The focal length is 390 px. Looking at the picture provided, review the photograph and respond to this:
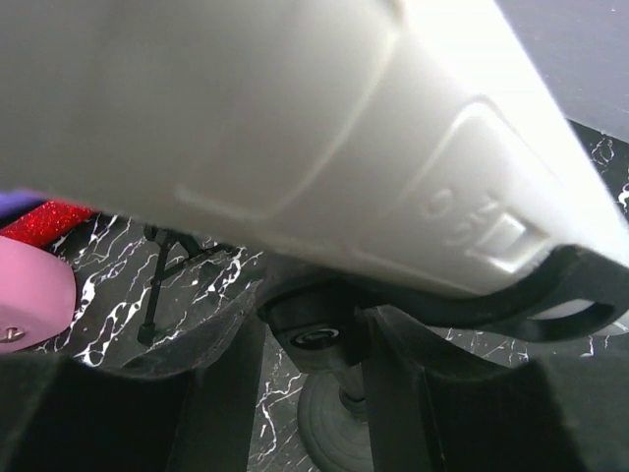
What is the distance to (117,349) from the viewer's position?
0.271 ft

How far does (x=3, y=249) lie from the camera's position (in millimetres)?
362

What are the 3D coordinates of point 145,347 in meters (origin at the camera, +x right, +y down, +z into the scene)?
(-0.042, 0.027, 0.096)

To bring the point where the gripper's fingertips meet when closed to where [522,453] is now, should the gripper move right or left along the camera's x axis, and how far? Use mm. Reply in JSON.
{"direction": "right", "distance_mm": 36}

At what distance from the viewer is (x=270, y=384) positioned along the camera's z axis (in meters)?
0.360

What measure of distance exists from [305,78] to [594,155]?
20.75 inches

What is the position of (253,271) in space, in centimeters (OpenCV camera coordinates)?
(-6.7, 3.5, 41.8)

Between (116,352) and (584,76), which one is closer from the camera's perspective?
(116,352)

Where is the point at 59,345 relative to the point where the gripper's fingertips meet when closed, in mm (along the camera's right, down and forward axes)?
(-266, 91, 249)

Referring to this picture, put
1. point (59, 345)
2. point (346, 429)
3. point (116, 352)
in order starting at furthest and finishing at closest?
point (59, 345) > point (346, 429) > point (116, 352)

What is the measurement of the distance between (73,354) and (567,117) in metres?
0.576

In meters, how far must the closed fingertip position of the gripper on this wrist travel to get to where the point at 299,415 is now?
0.240

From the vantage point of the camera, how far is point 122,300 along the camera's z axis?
0.417 metres

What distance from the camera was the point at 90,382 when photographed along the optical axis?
2.59 inches

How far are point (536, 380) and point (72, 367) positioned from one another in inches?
3.06

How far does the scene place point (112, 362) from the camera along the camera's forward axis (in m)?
0.080

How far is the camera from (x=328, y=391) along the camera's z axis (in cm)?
35.2

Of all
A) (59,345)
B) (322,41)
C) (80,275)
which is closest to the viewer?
(322,41)

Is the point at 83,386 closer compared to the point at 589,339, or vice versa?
the point at 83,386

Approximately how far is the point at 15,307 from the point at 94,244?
0.392 ft

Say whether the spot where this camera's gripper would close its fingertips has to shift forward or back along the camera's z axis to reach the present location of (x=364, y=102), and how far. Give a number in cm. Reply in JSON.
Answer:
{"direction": "back", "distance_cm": 9.8}

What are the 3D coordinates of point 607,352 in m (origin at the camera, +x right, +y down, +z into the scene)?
(0.266, 0.102, 0.346)

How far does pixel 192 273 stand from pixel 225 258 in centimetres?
4.0

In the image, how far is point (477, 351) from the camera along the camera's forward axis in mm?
94

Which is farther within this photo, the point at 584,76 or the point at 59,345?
the point at 584,76

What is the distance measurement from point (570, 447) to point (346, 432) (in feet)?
1.017

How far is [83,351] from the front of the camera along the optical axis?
3.18 inches
